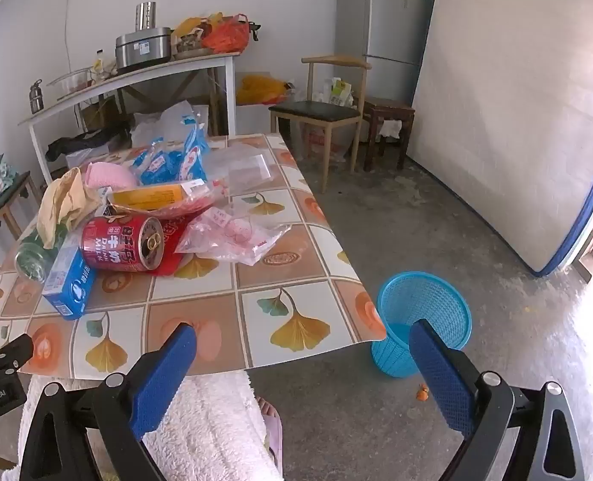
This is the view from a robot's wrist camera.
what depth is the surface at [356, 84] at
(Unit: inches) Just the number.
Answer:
68.5
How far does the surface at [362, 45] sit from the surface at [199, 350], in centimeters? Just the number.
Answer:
211.8
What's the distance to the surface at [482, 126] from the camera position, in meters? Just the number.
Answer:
1.117
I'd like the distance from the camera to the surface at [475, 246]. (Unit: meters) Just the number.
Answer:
1.075
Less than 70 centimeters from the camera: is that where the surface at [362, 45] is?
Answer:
no
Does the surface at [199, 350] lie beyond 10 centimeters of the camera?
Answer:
yes
